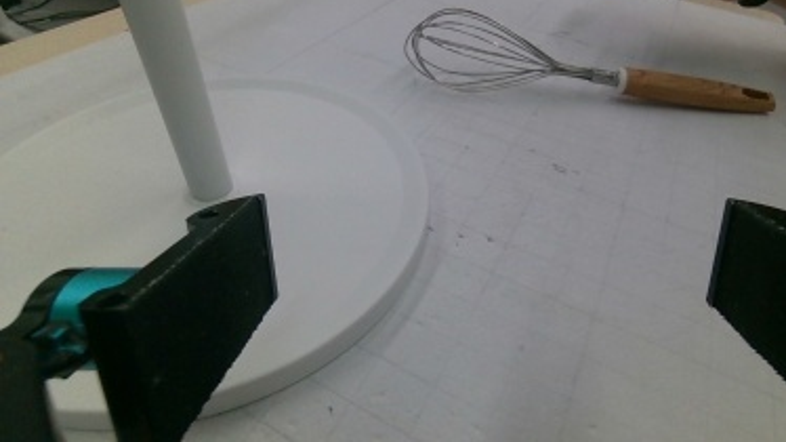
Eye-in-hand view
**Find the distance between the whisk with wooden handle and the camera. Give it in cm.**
~37.9 cm

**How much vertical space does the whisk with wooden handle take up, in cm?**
~2.0 cm

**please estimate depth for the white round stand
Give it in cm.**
~21.0 cm

